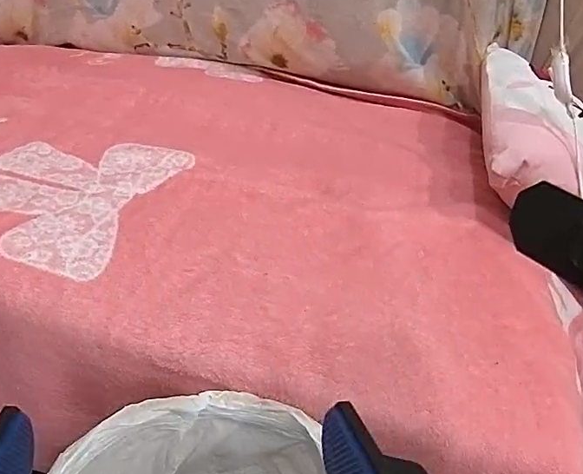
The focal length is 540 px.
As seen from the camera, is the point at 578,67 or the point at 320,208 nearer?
the point at 320,208

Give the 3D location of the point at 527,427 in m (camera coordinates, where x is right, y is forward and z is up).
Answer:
(0.203, 0.395, -0.150)

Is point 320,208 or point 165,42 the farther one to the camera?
point 165,42

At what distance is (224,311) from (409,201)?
1.013 ft

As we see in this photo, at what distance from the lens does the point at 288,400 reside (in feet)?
1.27

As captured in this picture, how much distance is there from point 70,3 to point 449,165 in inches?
30.35

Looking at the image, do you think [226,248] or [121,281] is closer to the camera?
[121,281]

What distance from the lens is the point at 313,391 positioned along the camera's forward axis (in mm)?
386

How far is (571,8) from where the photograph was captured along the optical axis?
737 mm

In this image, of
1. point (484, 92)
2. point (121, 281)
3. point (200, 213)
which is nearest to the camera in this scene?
point (121, 281)

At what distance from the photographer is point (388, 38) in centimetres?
87.5

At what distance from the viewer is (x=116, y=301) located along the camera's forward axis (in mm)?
410

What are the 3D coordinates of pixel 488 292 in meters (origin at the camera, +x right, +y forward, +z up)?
(0.208, 0.530, -0.054)

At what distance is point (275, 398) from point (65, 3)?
91.1cm

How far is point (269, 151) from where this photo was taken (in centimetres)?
69.1

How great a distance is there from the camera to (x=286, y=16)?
34.99 inches

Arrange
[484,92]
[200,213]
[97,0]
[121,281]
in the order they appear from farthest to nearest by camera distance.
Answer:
[97,0], [484,92], [200,213], [121,281]

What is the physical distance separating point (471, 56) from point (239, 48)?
418 mm

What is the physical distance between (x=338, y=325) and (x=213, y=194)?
0.21m

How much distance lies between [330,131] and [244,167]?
19.5 cm

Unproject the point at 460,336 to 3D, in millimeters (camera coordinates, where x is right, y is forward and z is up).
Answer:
(157, 466, -87)

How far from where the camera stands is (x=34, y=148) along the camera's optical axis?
0.59m

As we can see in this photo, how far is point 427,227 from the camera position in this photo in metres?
0.60
